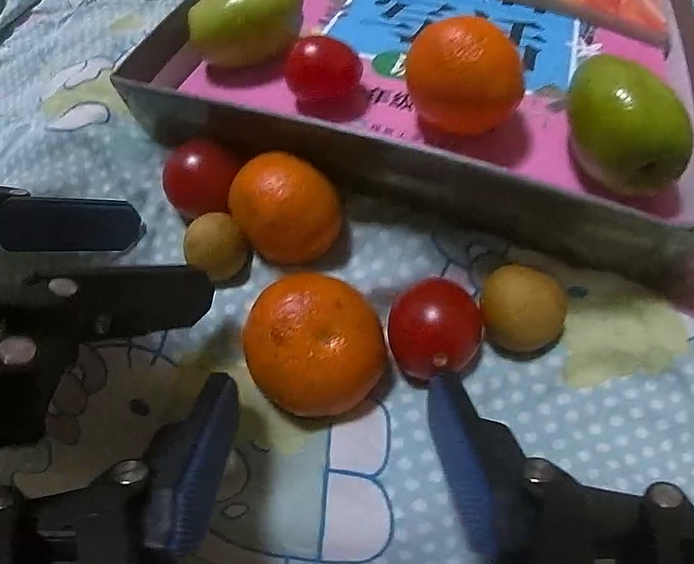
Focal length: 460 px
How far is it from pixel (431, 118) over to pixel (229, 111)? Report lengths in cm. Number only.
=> 6.6
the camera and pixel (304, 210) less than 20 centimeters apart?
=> Yes.
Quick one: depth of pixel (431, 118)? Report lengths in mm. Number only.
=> 141
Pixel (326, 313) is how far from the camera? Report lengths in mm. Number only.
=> 120
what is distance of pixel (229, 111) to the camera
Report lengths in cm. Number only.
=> 13.7
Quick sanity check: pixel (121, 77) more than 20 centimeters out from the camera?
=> No.
